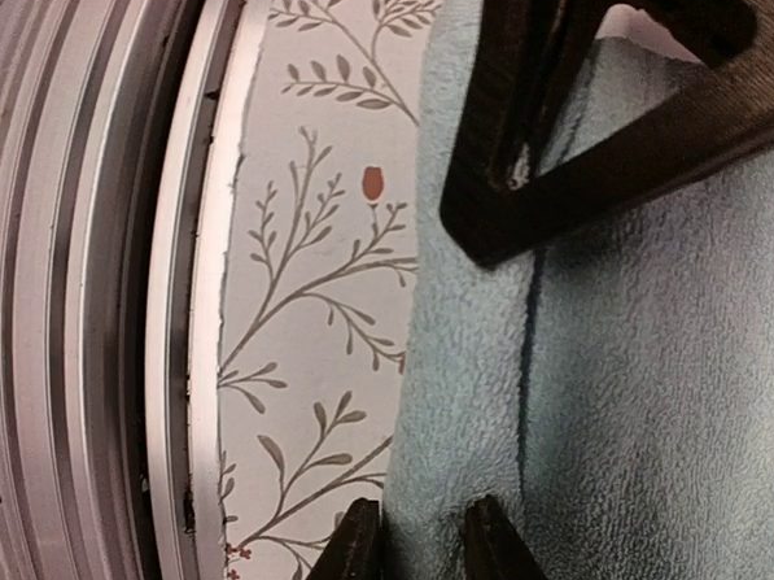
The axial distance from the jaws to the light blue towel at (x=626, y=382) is 2 cm.
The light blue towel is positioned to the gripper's right.
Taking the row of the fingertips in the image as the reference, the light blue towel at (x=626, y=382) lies above it.
